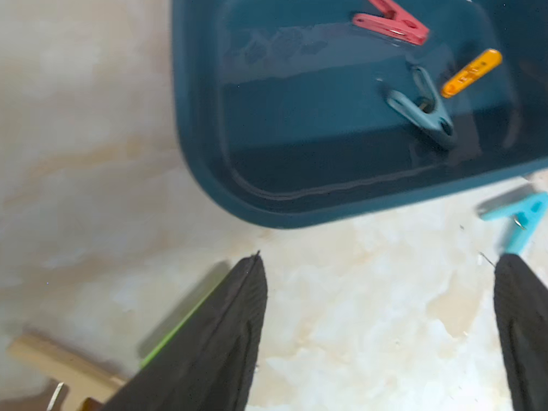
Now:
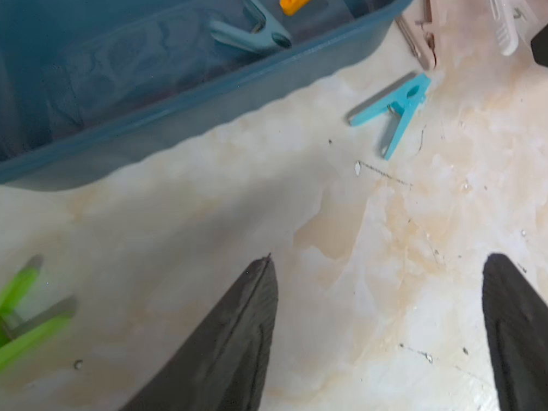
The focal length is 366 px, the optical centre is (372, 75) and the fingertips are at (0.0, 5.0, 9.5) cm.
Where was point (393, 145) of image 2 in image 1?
[512, 249]
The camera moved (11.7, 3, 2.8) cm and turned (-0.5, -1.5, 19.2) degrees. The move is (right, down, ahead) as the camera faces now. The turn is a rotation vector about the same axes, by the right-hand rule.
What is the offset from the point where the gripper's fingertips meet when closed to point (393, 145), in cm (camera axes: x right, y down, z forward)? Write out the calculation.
Same point in image 1: (512, 249)
Lens distortion: small
Corrected for the turn = (512, 249) rotated by (0.5, 1.5, -19.2) degrees = (572, 190)
Disparity in x = 572 - 393 = 179 px
Pixels from centre = 572 - 372 = 200 px
Depth = (focal length * move right - pixels from centre * move ahead) / disparity = (366 * 11.7 - 200 * 2.8) / 179 = (4282.2 - 560) / 179 = 3722.2 / 179 = 20.8 cm
Right of the camera: about 1.2 cm
Down from the camera: about 3.7 cm
From the fingertips = (right, down, depth) - fingertips = (1.2, 3.7, 20.8) - (0.0, 5.0, 9.5) = (1.2, -1.3, 11.3) cm
Between the fingers? no
